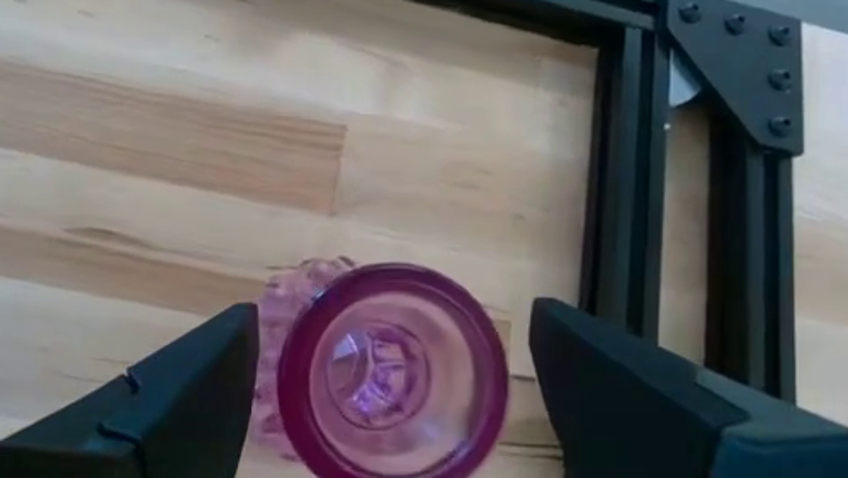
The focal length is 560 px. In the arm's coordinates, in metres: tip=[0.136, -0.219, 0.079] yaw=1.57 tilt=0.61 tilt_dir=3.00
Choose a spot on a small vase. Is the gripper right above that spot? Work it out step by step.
Small vase: pixel (388, 383)
Spot straight below the gripper: (396, 325)
Gap right in the picture ≈ -0.004 m
Gap up in the picture ≈ -0.011 m
Picture right, in the arm's axes = (cos(yaw), sin(yaw)) = (cos(1.57), sin(1.57)) = (0.001, 1.000)
Picture up, in the arm's axes = (-sin(yaw), cos(yaw)) = (-1.000, 0.001)
Move = gap right * picture right + gap up * picture up = -0.004 * (0.001, 1.000) + (-0.011) * (-1.000, 0.001) = (0.011, -0.004) m
Target = tip + move = (0.136, -0.219) + (0.011, -0.004) = (0.147, -0.223) m
Length of the move = sqrt(0.011^2 + (-0.004)^2) = 0.012 m
Lined up (within 0.02 m)? 0.012 < 0.02, so yes
